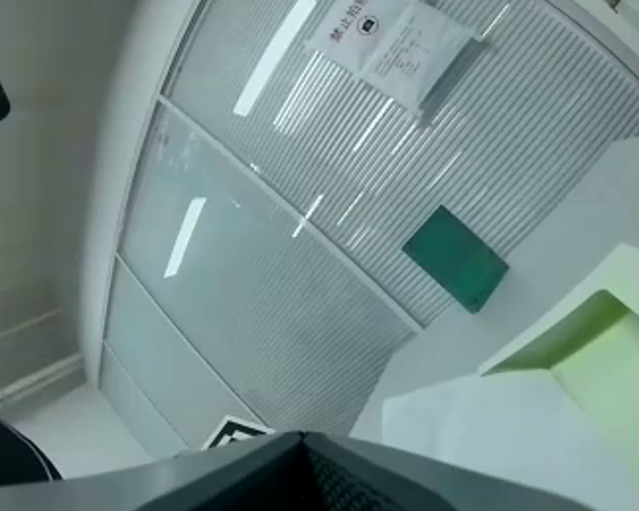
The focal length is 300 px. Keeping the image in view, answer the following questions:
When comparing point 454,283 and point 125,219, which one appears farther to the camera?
point 125,219

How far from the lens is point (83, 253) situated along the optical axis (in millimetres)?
1899

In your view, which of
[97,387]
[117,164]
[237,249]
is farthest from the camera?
[97,387]

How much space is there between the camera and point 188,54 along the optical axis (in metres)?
1.144

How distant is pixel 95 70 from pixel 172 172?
1019 millimetres

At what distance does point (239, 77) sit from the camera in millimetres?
1059

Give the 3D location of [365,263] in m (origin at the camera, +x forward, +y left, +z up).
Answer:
(1.008, -0.158, -0.025)

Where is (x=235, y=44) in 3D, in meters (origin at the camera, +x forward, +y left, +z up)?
(1.035, 0.318, 0.831)

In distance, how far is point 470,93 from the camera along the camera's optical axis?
2.503 ft

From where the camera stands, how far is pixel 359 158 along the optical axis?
94.2 cm

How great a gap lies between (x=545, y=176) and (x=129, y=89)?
1854mm

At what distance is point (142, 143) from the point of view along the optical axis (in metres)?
1.346

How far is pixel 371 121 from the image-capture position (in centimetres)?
89.9

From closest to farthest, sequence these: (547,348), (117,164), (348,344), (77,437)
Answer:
(547,348) < (348,344) < (117,164) < (77,437)

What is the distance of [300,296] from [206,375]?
86.7 cm

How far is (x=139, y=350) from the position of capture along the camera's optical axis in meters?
1.843

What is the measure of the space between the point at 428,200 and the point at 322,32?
646mm

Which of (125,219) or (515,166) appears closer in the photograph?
(515,166)

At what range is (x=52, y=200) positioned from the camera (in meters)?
1.989

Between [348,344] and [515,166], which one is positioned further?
[348,344]

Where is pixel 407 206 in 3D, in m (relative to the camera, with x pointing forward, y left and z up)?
(0.910, -0.271, 0.156)

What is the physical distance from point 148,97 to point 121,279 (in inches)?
44.45

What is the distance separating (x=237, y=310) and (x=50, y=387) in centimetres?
280.3
